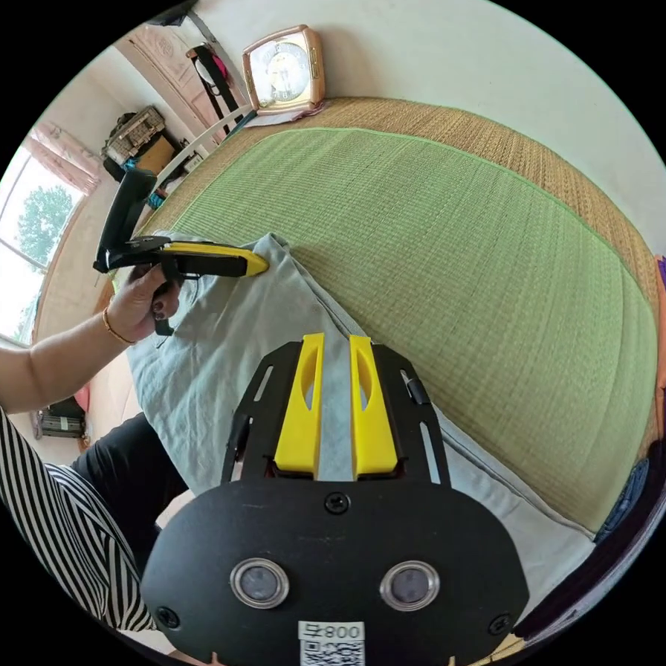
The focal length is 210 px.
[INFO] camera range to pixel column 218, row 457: 19.2 centimeters
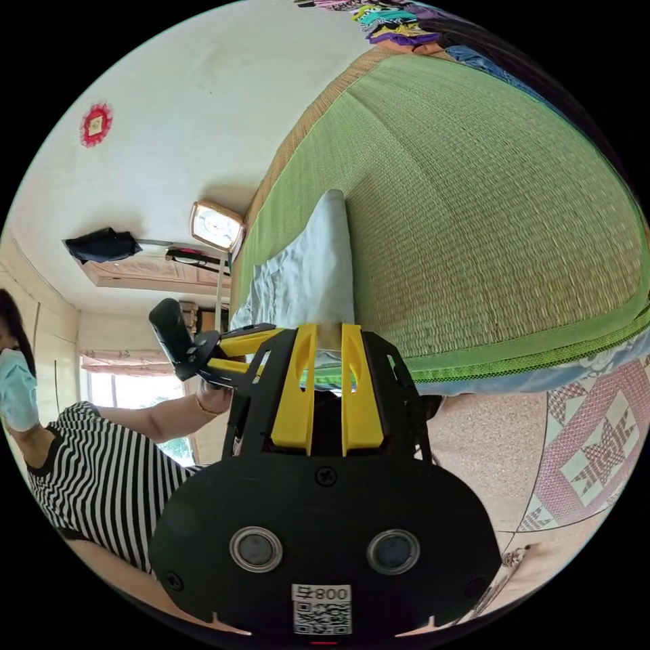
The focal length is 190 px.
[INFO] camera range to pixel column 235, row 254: 100.6 centimeters
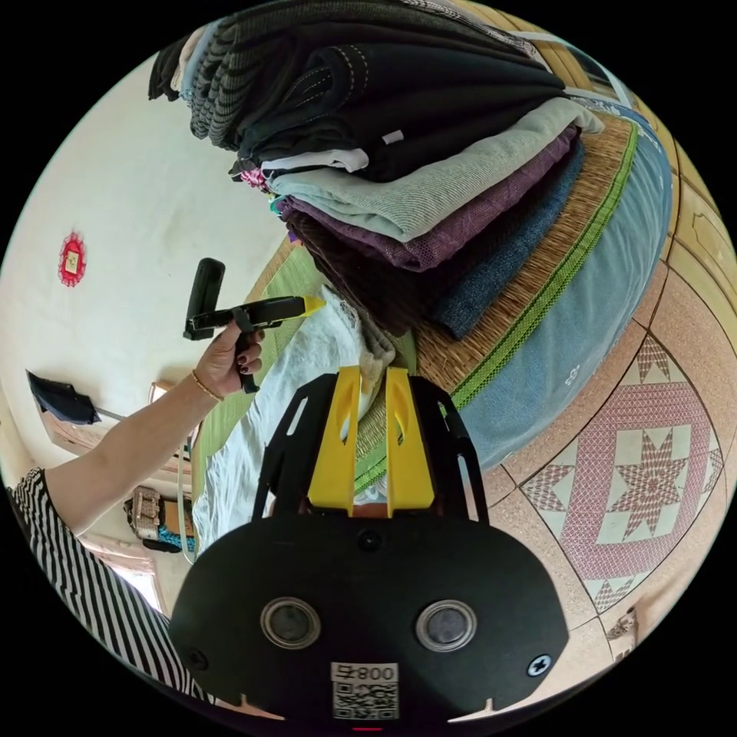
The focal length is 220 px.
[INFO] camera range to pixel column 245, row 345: 25.9 centimeters
